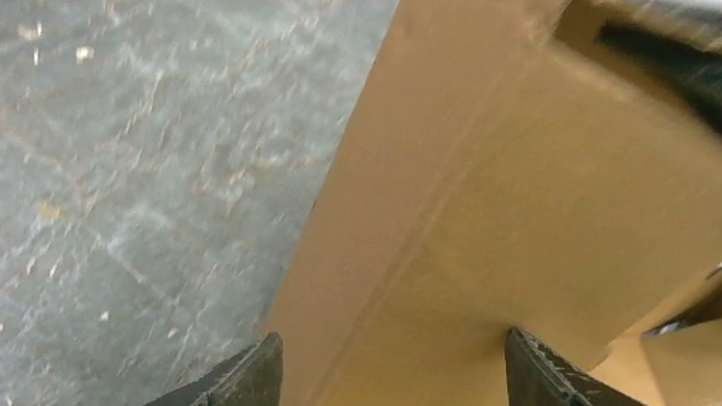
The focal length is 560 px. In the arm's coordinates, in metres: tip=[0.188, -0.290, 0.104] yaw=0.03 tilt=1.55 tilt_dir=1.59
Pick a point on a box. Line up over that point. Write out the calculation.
Box: at (520, 182)
Spot straight below the gripper: (394, 346)
Gap right in the picture ~ 0.000 m
Gap up in the picture ~ 0.009 m
Picture right, in the arm's axes = (cos(yaw), sin(yaw)) = (cos(0.03), sin(0.03)) = (1.000, 0.030)
Picture up, in the arm's axes = (-sin(yaw), cos(yaw)) = (-0.030, 1.000)
Move = gap right * picture right + gap up * picture up = 0.000 * (1.000, 0.030) + 0.009 * (-0.030, 1.000) = (0.000, 0.009) m
New position = tip + move = (0.188, -0.290) + (0.000, 0.009) = (0.188, -0.281) m
Length of the move = sqrt(0.000**2 + 0.009**2) = 0.009 m
Lined up to begin with (within 0.02 m)? 0.009 < 0.02, so yes
